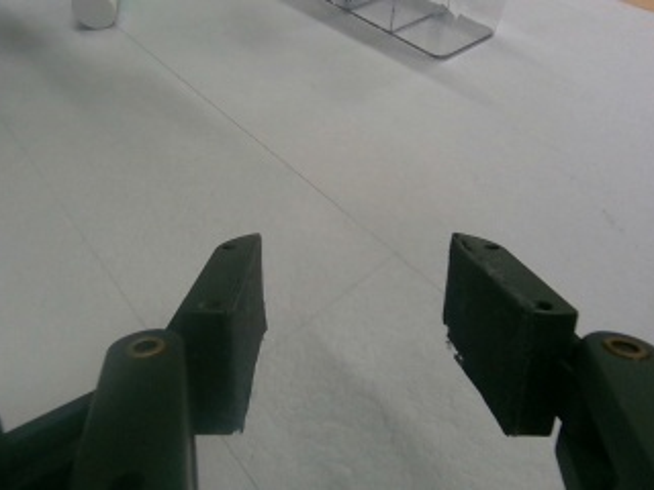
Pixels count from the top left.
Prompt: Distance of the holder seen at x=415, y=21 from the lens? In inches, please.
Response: 10.6 inches

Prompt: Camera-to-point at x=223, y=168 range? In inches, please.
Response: 8.2 inches

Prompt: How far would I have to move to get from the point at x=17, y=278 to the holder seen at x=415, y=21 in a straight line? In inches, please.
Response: 9.9 inches

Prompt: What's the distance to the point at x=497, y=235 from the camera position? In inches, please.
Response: 7.4 inches

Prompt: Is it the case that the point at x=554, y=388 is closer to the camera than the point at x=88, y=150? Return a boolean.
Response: True

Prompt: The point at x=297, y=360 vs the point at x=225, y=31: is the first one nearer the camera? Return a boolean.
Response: True

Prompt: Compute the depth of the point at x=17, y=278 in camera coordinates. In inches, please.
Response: 6.6 inches

